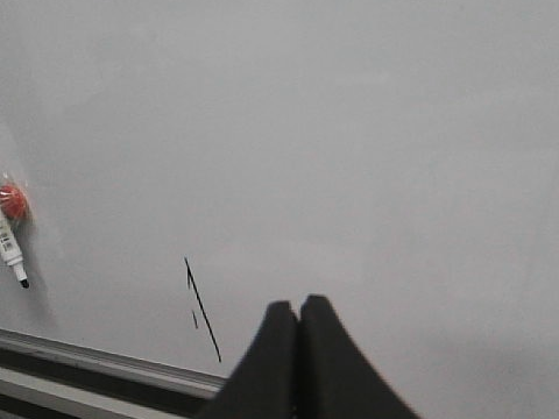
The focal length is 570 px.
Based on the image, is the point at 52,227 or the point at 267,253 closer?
the point at 267,253

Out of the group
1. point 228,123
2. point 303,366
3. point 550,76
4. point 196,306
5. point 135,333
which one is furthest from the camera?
point 135,333

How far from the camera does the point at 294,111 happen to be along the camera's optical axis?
319mm

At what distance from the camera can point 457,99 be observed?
10.80 inches

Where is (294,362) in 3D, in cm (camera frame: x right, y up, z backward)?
(0.2, -2.3, -8.9)

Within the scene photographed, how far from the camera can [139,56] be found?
358 mm

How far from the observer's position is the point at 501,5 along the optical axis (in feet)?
0.822

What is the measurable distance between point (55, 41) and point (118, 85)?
2.26 inches

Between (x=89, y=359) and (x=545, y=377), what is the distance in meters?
0.352

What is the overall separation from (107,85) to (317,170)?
0.157 metres

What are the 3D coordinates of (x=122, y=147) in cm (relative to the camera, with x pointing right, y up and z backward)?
(-10.6, 4.3, -39.2)

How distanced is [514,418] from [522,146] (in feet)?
0.518

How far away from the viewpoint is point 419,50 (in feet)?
0.900

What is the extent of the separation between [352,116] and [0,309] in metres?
0.395

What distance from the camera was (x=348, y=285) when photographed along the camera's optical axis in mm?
344

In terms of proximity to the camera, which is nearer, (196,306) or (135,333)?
(196,306)

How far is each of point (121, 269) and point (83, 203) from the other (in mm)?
57

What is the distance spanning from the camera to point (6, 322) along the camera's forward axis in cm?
53.6

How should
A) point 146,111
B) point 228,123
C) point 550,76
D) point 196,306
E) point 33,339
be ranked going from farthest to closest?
1. point 33,339
2. point 196,306
3. point 146,111
4. point 228,123
5. point 550,76

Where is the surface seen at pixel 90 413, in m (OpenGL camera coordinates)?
(-0.163, -0.176, -0.512)

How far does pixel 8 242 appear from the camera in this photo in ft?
1.484

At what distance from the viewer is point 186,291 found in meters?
0.410

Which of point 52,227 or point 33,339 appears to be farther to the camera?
point 33,339
